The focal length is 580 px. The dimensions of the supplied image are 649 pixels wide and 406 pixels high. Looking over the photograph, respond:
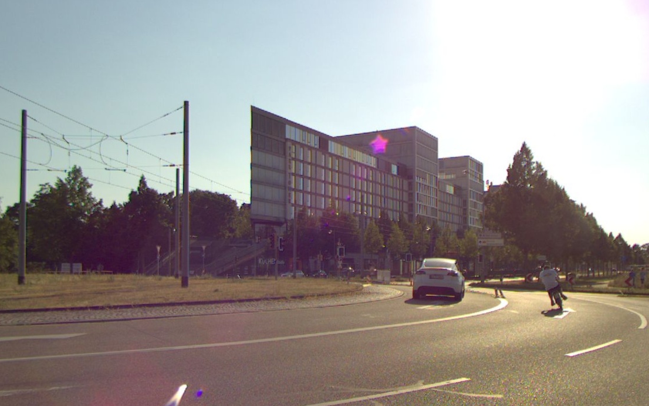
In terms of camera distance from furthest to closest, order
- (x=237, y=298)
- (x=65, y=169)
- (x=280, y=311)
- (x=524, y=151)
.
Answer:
1. (x=65, y=169)
2. (x=524, y=151)
3. (x=237, y=298)
4. (x=280, y=311)

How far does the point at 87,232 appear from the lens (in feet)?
229

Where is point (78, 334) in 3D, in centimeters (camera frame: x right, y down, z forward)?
(-443, 227, 1011)

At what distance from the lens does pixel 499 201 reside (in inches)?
2467

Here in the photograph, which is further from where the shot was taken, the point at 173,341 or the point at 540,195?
the point at 540,195

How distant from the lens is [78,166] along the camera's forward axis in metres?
71.9

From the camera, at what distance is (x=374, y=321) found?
12811 millimetres

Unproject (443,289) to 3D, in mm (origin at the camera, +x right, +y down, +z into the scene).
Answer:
(4457, 3149, 21795)

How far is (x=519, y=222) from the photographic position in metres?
61.8

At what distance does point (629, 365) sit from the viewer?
820cm

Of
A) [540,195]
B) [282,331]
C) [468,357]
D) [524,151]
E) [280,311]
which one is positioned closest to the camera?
[468,357]

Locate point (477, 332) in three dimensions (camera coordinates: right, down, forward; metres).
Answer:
(3.02, 2.47, 11.40)

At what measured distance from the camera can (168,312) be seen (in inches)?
533

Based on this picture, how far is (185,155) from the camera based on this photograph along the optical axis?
28.1 metres

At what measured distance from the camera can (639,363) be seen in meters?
8.48

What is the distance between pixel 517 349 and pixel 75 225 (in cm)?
6719

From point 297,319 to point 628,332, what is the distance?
6.98m

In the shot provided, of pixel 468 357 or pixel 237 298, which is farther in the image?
pixel 237 298

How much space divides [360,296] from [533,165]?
5022 cm

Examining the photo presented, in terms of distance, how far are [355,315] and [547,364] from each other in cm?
641

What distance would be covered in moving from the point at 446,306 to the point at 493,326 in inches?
188

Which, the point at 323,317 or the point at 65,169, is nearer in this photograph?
the point at 323,317

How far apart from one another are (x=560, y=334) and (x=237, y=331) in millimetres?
6421
